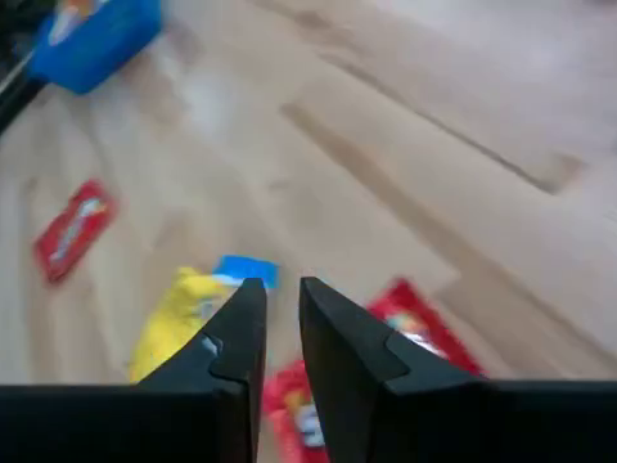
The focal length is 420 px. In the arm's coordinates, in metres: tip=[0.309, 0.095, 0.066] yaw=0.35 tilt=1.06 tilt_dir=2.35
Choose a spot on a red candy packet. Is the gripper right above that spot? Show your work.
Red candy packet: at (400, 308)
Spot straight below the gripper: (397, 361)
Error right in the picture ≈ 0.005 m
Error up in the picture ≈ 0.020 m
Picture right, in the arm's axes = (cos(yaw), sin(yaw)) = (cos(0.35), sin(0.35)) = (0.939, 0.343)
Picture up, in the arm's axes = (-sin(yaw), cos(yaw)) = (-0.343, 0.939)
Move = error right × picture right + error up × picture up = 0.005 × (0.939, 0.343) + 0.020 × (-0.343, 0.939) = (-0.002, 0.020) m
New position = tip + move = (0.309, 0.095) + (-0.002, 0.020) = (0.307, 0.115) m
Length of the move = √((-0.002)² + 0.020²) = 0.02010 m
Lined up (within 0.02 m)? 0.02010 ≥ 0.02, so no
